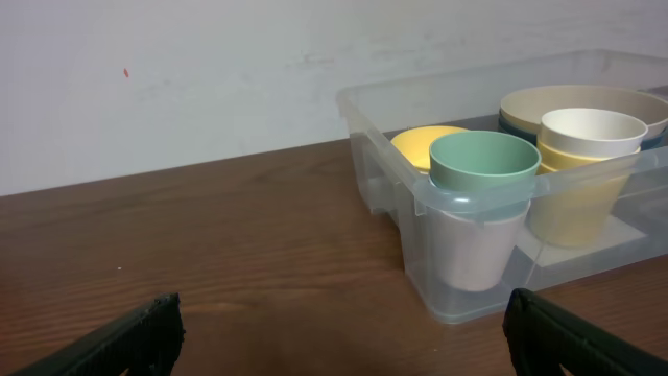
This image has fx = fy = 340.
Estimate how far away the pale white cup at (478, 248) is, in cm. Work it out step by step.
Actual size ≈ 6.2 cm
Opposite edges: (430, 251), (515, 246)
Apparent size = sqrt((515 - 430)^2 + (251 - 246)^2) = 85 px
Depth = focal length * actual size / apparent size = 340 * 6.2 / 85 = 24.8 cm
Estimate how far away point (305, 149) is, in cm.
60.3
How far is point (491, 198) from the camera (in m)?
0.204
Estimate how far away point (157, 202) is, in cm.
49.6
